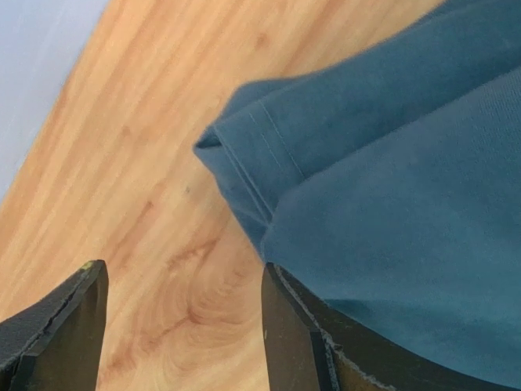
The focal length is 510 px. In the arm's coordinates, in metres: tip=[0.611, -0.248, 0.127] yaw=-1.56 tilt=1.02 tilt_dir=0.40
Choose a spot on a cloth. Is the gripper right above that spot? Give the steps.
Cloth: at (446, 172)
Where the gripper would land: (303, 261)
Gap right in the picture ~ 0.063 m
Gap up in the picture ~ 0.035 m
Picture right, in the arm's axes = (cos(yaw), sin(yaw)) = (cos(-1.56), sin(-1.56)) = (0.011, -1.000)
Picture up, in the arm's axes = (-sin(yaw), cos(yaw)) = (1.000, 0.011)
Move = gap right * picture right + gap up * picture up = 0.063 * (0.011, -1.000) + 0.035 * (1.000, 0.011) = (0.036, -0.063) m
Goal = tip + move = (0.611, -0.248) + (0.036, -0.063) = (0.647, -0.311) m
Length of the move = sqrt(0.036**2 + (-0.063)**2) = 0.073 m
Lined up (within 0.02 m)? 0.073 >= 0.02, so no
